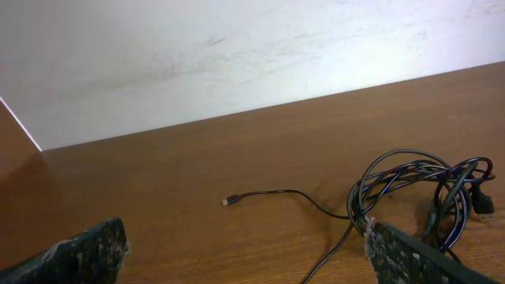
Relative to my gripper, is the chunkier connector near (482, 203) on the left or the right?
right
